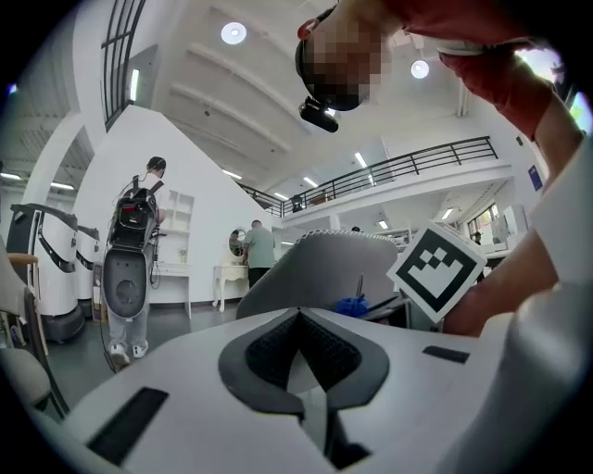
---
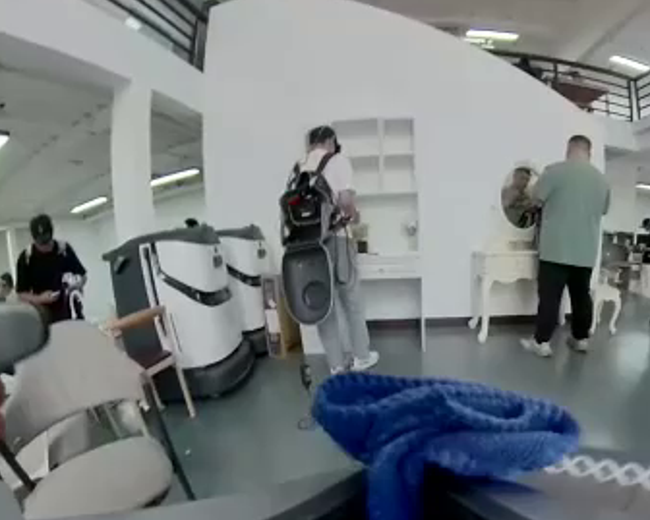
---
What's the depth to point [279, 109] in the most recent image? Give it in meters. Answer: 2.65 m.
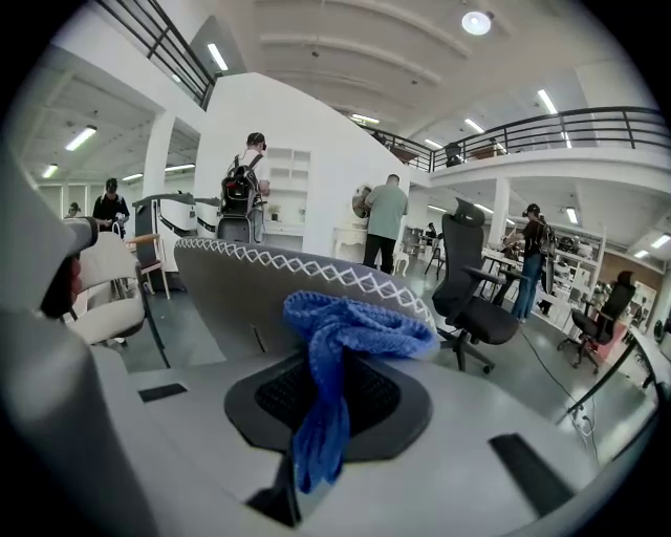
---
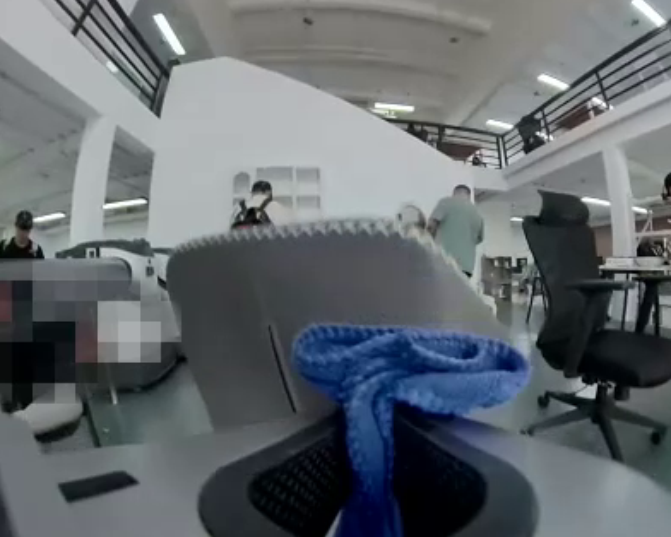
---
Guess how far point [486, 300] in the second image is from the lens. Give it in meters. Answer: 2.04 m.
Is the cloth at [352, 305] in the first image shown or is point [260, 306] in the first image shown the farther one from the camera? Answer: Point [260, 306] in the first image shown.
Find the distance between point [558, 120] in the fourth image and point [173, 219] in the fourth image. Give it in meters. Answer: 5.53 m.
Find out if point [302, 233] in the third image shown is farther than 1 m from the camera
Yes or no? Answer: Yes.
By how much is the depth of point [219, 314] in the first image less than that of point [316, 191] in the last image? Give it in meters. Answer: 0.92 m.
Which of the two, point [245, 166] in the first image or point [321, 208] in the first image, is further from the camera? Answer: Point [245, 166] in the first image.
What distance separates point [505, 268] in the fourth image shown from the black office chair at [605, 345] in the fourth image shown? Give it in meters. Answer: 5.07 m.
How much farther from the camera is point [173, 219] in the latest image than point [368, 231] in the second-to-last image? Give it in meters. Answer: 0.50 m.
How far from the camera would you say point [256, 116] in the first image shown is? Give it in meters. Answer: 3.79 m.
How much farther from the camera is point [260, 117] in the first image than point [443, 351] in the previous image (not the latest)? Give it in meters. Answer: 2.82 m.
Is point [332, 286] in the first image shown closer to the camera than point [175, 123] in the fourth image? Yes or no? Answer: Yes.
